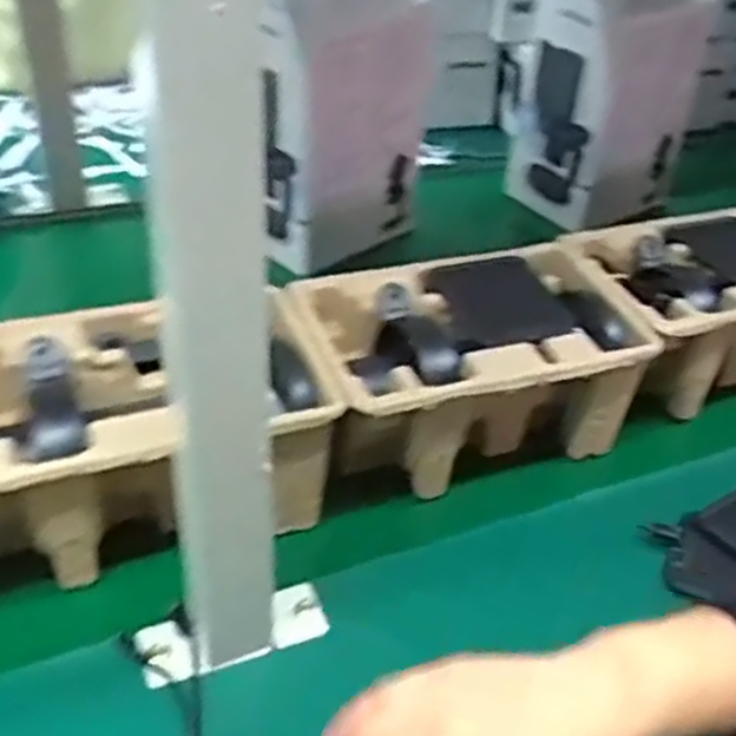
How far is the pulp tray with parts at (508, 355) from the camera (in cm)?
67.8
